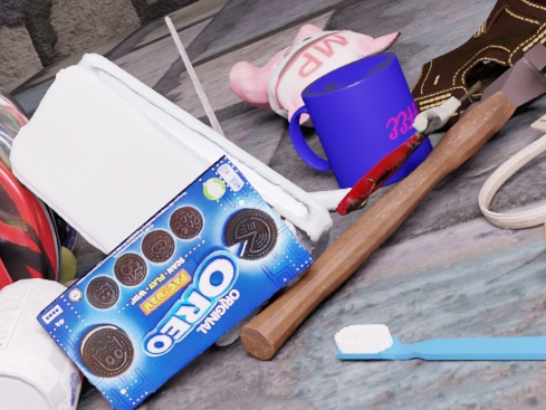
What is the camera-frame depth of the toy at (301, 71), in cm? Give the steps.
Edges: (230, 87), (397, 33)
True span across the view ≈ 18.2 cm
Span in pixels = √((397 - 230)² + (87 - 33)²) = 176 px
Focal length ≈ 1020 px
Distance from the camera = focal length · true span / span in pixels = 1020 · 18.2 / 176 = 105.5 cm
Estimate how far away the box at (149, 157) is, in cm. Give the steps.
Edges: (43, 100), (313, 253)
True span across the view ≈ 20.7 cm
Span in pixels = √((313 - 43)² + (253 - 100)²) = 310 px
Distance from the camera = focal length · true span / span in pixels = 1020 · 20.7 / 310 = 68.1 cm
